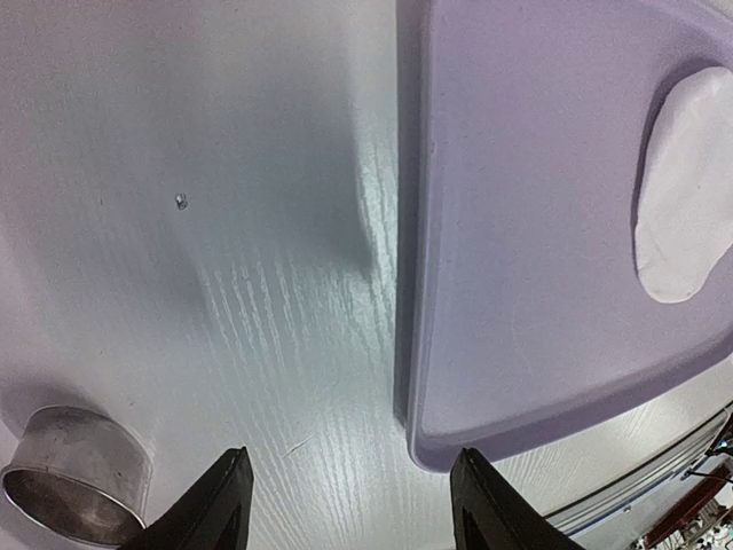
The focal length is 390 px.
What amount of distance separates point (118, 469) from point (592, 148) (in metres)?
0.219

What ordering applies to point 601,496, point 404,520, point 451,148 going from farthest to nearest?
point 601,496 > point 404,520 > point 451,148

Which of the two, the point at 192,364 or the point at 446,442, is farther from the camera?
the point at 446,442

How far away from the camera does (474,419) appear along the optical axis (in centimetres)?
17.3

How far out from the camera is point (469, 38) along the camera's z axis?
96mm

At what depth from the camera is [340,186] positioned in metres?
0.111

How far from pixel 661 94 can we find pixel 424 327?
0.137m

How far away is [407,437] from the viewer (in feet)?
0.537

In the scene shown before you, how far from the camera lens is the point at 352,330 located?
13.6cm

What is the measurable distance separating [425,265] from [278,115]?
0.215ft

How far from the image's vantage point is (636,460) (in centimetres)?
28.7

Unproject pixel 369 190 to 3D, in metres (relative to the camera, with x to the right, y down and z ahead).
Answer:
(0.004, -0.023, 0.113)

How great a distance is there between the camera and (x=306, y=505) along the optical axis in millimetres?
188

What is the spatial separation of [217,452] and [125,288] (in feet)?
0.289

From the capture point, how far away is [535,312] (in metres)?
0.148

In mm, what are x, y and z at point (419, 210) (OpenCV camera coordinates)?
(19, -18, 119)

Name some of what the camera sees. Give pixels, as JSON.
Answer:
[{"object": "ring cutter", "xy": [75, 474]}]

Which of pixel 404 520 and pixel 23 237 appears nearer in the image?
pixel 23 237
